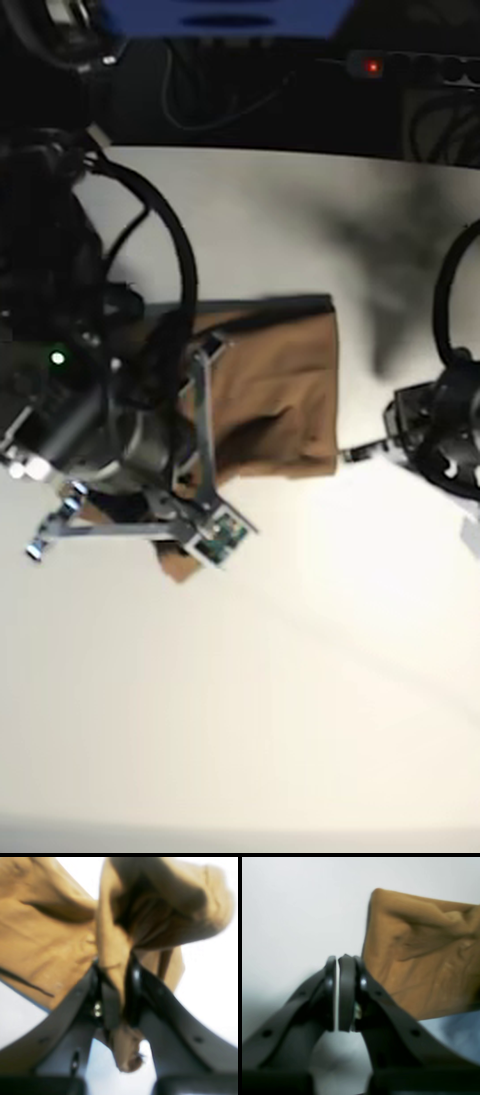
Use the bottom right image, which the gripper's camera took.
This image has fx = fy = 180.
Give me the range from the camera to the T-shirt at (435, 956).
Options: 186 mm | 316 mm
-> 186 mm
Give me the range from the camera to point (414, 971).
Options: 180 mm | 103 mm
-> 180 mm
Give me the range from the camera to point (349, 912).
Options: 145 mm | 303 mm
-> 145 mm
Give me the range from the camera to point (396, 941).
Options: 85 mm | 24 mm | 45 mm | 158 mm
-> 158 mm
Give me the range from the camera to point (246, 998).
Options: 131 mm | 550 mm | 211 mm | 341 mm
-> 131 mm
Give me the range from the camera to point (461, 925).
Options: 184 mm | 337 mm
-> 184 mm
